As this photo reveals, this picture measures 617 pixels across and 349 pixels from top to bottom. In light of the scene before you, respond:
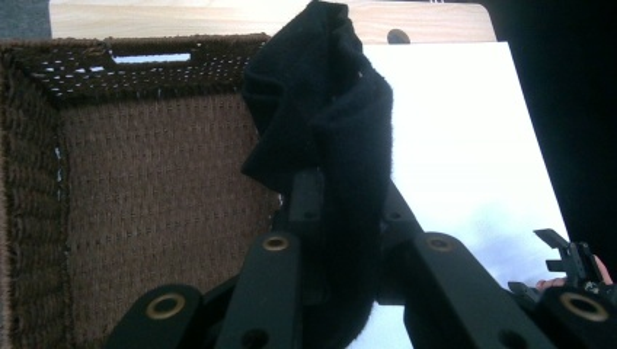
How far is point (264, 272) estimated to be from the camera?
6.3 cm

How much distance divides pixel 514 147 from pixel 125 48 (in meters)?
0.657

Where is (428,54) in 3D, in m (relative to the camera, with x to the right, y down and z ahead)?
(0.221, -0.222, 0.581)

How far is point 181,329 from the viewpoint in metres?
0.052

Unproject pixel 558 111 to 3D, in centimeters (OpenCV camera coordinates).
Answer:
(55.2, -14.1, 69.4)

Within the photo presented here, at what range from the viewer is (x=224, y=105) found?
445 mm

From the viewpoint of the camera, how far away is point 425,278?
65 mm

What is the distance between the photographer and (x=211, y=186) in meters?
0.422

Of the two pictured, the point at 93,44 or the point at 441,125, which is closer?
the point at 93,44

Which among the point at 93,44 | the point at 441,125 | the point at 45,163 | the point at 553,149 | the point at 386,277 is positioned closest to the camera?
the point at 386,277

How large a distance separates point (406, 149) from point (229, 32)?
0.342m

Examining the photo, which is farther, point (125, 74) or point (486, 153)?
point (486, 153)

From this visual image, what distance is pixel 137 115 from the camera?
0.408 meters

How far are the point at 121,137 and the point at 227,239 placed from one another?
187mm

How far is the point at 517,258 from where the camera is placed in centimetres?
56.7

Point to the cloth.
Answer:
(328, 109)

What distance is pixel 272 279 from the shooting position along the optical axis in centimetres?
6.1

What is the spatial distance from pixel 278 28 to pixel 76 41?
0.301m
